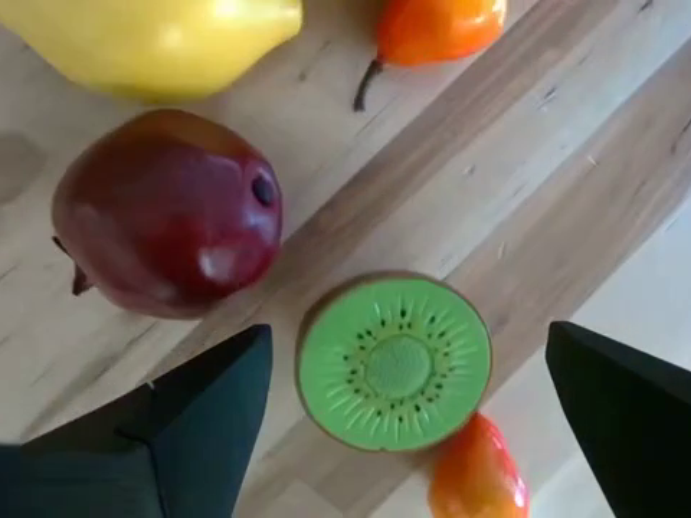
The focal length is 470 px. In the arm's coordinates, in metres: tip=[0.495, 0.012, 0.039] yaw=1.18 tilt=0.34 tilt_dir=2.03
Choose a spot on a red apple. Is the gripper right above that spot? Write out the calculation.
Red apple: pixel (169, 199)
Where the gripper would land: (410, 330)
Offset right in the image ≈ -0.054 m
Offset up in the image ≈ 0.031 m
Image right, in the arm's axes = (cos(yaw), sin(yaw)) = (cos(1.18), sin(1.18)) = (0.381, 0.925)
Image up, in the arm's axes = (-sin(yaw), cos(yaw)) = (-0.925, 0.381)
Move = offset right * image right + offset up * image up = -0.054 * (0.381, 0.925) + 0.031 * (-0.925, 0.381) = (-0.049, -0.038) m
Target = tip + move = (0.495, 0.012) + (-0.049, -0.038) = (0.446, -0.026) m
Distance to move = sqrt((-0.049)^2 + (-0.038)^2) = 0.062 m
Lined up (within 0.02 m)? 0.062 >= 0.02, so no
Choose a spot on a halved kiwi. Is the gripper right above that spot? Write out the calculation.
Halved kiwi: pixel (396, 338)
Where the gripper would land: (410, 330)
Offset right in the image ≈ -0.004 m
Offset up in the image ≈ -0.003 m
Image right, in the arm's axes = (cos(yaw), sin(yaw)) = (cos(1.18), sin(1.18)) = (0.381, 0.925)
Image up, in the arm's axes = (-sin(yaw), cos(yaw)) = (-0.925, 0.381)
Move = offset right * image right + offset up * image up = -0.004 * (0.381, 0.925) + (-0.003) * (-0.925, 0.381) = (0.001, -0.005) m
Target = tip + move = (0.495, 0.012) + (0.001, -0.005) = (0.496, 0.007) m
Distance to move = sqrt(0.001^2 + (-0.005)^2) = 0.005 m
Lined up (within 0.02 m)? 0.005 < 0.02, so yes
